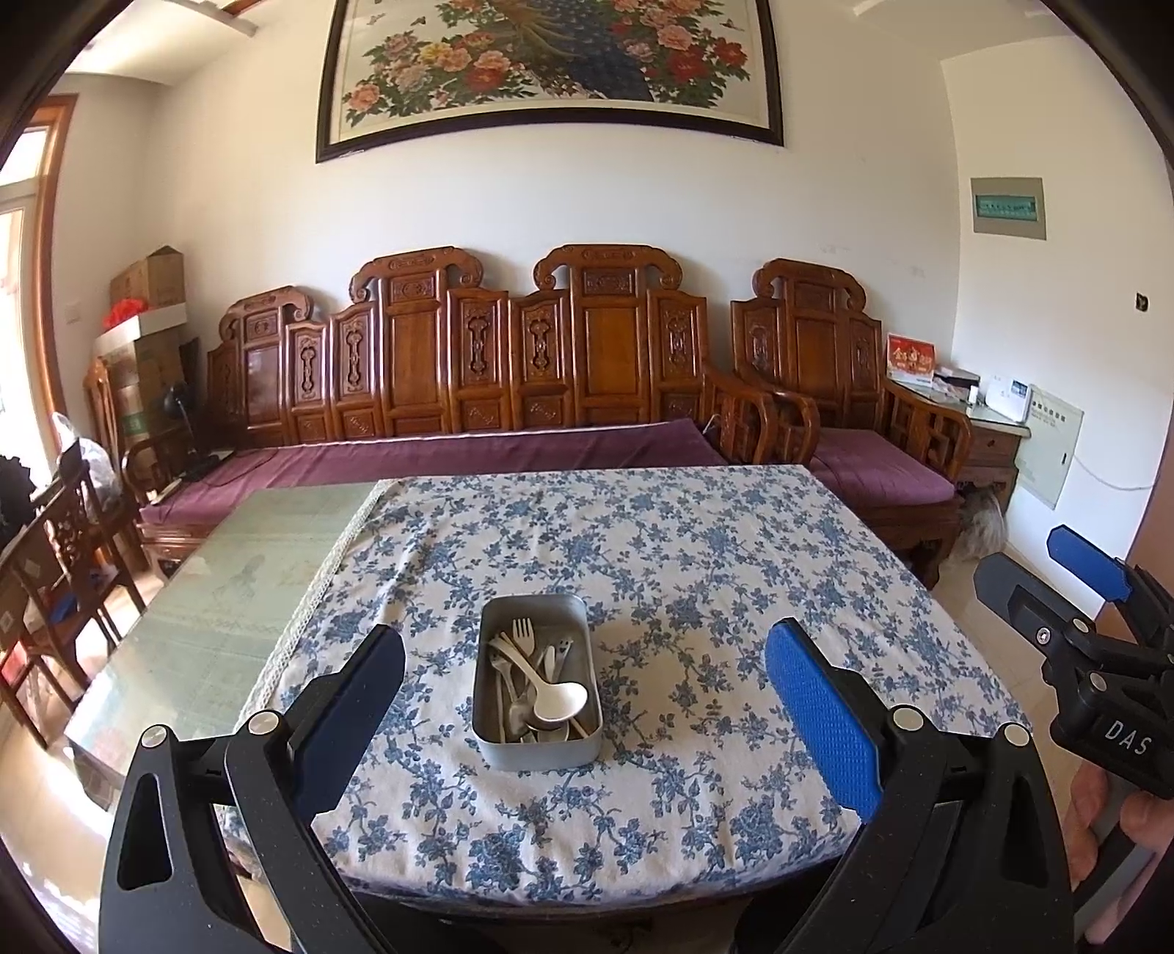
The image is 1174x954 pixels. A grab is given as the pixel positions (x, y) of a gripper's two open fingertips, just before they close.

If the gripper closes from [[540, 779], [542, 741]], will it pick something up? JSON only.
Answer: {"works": true}

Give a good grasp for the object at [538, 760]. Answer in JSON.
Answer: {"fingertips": [[528, 782], [550, 738]]}

